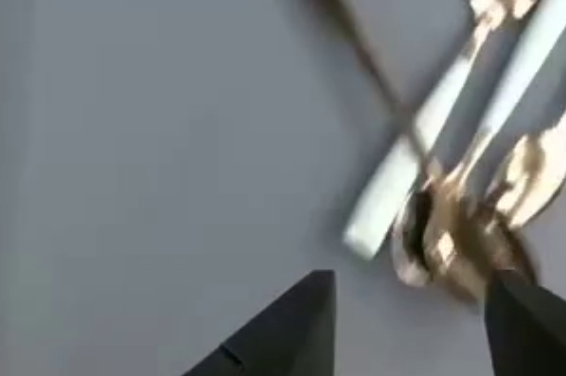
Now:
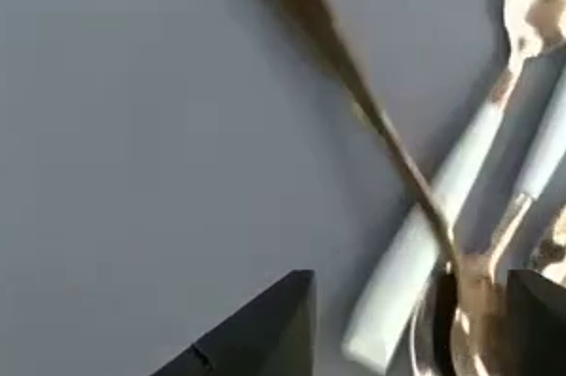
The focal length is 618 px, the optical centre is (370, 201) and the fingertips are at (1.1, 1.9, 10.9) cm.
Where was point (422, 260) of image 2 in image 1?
[406, 174]
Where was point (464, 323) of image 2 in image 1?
[437, 225]
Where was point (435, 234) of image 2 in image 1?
[417, 158]
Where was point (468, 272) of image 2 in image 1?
[441, 187]
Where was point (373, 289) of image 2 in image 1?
[367, 195]
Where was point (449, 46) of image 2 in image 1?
[430, 10]
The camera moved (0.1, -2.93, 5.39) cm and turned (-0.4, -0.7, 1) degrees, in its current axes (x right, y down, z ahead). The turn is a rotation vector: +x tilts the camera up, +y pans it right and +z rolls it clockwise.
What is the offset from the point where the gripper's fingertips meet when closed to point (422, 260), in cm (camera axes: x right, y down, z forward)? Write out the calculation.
In image 1: (406, 174)
Lens distortion: small
Without the rotation = (406, 174) rotated by (0.4, 0.7, -1) degrees = (413, 169)
Parallax in y = 169 − 260 = -91 px
Pixels from centre = 169 − 201 = -32 px
Depth = (focal length × move down − pixels from centre × move ahead) ÷ parallax = (618 × (-2.93) − (-32) × 5.39) ÷ (-91) = (-1810.74 − (-172.48)) ÷ (-91) = -1638.26 ÷ (-91) = 18.0 cm
Right of the camera = (x − centre x) × depth ÷ focal length = (422 − 370) × 18.0 ÷ 618 = 1.5 cm
Down from the camera = (y − centre y) × depth ÷ focal length = (260 − 201) × 18.0 ÷ 618 = 1.7 cm
Offset = (right, down, depth) − fingertips = (1.5, 1.7, 18.0) − (1.1, 1.9, 10.9) = (0.4, -0.2, 7.1) cm
If I closed now, would that point be between the fingertips? no
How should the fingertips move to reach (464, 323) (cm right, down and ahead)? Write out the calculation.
In image 1: (437, 225)
Lens distortion: small
Without the rotation = (437, 225) rotated by (0.4, 0.7, -1) degrees = (445, 219)
Parallax in y = 219 − 323 = -104 px
Pixels from centre = 219 − 201 = 18 px
Depth = (focal length × move down − pixels from centre × move ahead) ÷ parallax = (618 × (-2.93) − 18 × 5.39) ÷ (-104) = (-1810.74 − 97.02) ÷ (-104) = -1907.76 ÷ (-104) = 18.3 cm
Right of the camera = (x − centre x) × depth ÷ focal length = (464 − 370) × 18.3 ÷ 618 = 2.8 cm
Down from the camera = (y − centre y) × depth ÷ focal length = (323 − 201) × 18.3 ÷ 618 = 3.6 cm
Offset = (right, down, depth) − fingertips = (2.8, 3.6, 18.3) − (1.1, 1.9, 10.9) = (1.7, 1.7, 7.4) cm
If I closed now, would that point be between the fingertips? no
